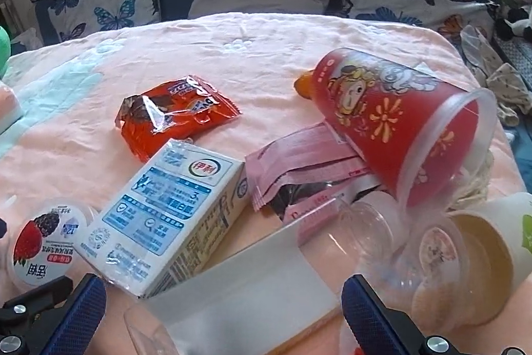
Side to side, the width of the white milk carton is about 0.072 m.
The distance from the camera to the red cup comes out to 0.133 m.
Of the white milk carton and the orange snack wrapper, the one nearer the lens is the white milk carton.
The distance separating the white milk carton located at x=170, y=209 and the orange snack wrapper located at x=175, y=114 is roughly 0.133 m.
